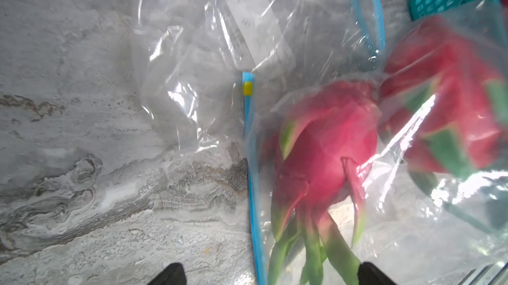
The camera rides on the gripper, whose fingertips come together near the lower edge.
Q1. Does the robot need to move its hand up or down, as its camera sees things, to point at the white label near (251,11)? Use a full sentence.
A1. To line up on the white label, the camera view shows the gripper should go up.

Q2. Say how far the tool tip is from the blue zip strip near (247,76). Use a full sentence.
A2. The Euclidean distance from the gripper fingertips to the blue zip strip near (247,76) is 20.6 cm.

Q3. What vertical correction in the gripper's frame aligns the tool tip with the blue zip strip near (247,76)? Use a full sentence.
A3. The TCP, moving up or down in gripper coordinates to center on the blue zip strip near (247,76), needs to go 7.1 cm up.

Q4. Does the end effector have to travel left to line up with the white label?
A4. Yes

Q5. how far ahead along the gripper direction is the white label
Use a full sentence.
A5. The remaining forward travel before the fingers are even with the white label is 22.7 cm.

